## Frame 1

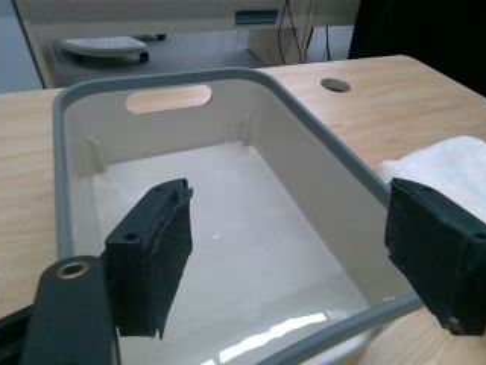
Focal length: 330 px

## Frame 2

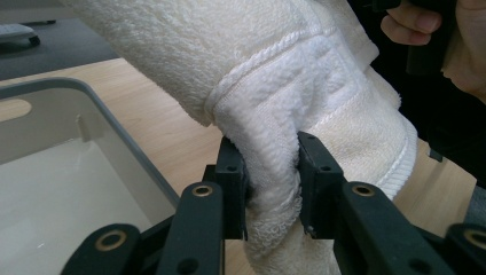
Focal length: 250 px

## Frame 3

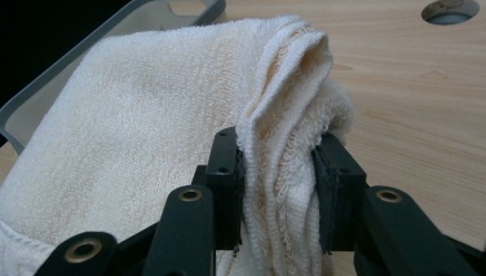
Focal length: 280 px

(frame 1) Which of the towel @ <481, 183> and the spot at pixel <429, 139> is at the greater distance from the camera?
The spot at pixel <429, 139>.
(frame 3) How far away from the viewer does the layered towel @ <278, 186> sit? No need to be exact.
Around 3 in.
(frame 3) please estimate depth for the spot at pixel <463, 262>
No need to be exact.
Around 2 in.
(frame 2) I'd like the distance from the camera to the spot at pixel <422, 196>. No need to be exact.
Around 14 in.
